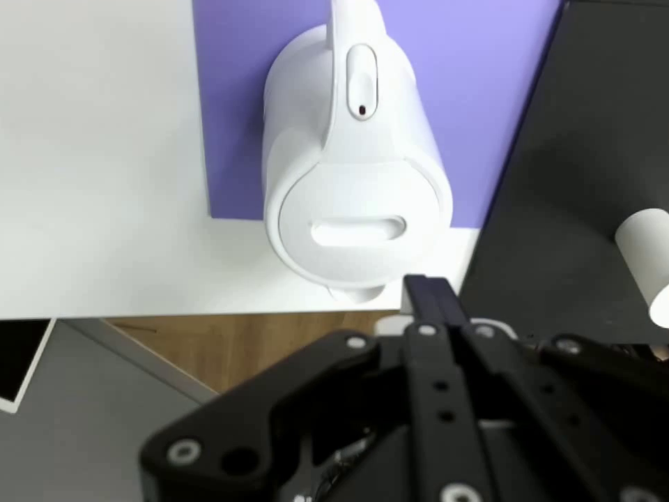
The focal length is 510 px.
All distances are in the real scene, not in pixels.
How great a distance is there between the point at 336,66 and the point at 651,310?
42.5 cm

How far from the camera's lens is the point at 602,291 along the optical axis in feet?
2.132

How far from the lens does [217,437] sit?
0.292ft

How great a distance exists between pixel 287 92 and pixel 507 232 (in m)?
0.321

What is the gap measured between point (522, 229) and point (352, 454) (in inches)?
20.03

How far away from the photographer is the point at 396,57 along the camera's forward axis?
418 millimetres

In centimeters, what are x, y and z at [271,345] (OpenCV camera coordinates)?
(-24.9, 37.4, 201.9)

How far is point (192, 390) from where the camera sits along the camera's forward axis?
209.3 cm

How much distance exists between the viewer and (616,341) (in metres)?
0.721

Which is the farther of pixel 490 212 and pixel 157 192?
pixel 490 212

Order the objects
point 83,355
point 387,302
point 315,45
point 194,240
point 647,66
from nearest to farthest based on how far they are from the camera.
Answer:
point 315,45 < point 647,66 < point 194,240 < point 387,302 < point 83,355

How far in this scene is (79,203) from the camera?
0.532 metres

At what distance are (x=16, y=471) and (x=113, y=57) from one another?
119.2 centimetres

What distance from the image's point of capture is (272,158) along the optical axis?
340mm

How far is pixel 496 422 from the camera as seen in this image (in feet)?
0.327

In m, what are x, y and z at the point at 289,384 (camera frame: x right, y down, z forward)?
(-0.009, 0.027, 0.104)

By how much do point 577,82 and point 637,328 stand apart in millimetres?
407

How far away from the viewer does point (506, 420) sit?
0.102m

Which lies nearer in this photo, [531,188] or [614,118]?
[614,118]

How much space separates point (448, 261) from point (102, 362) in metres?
1.358

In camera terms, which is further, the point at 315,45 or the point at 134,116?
the point at 134,116

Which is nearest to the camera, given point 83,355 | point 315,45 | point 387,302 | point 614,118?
point 315,45

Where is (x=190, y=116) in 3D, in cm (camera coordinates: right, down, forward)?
(-13.3, -12.5, 47.5)
